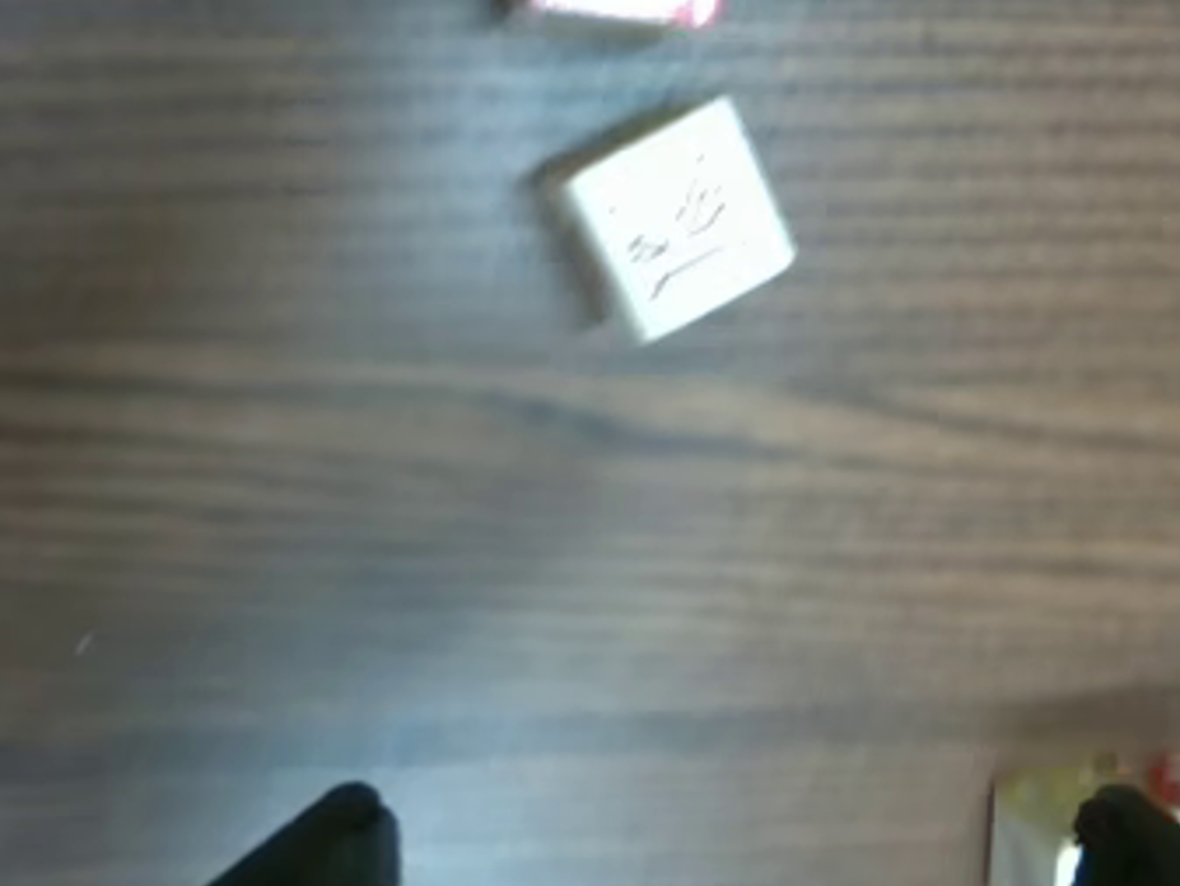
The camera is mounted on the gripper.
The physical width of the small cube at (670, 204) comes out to 3.1 cm.
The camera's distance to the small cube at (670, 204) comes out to 18.5 cm.
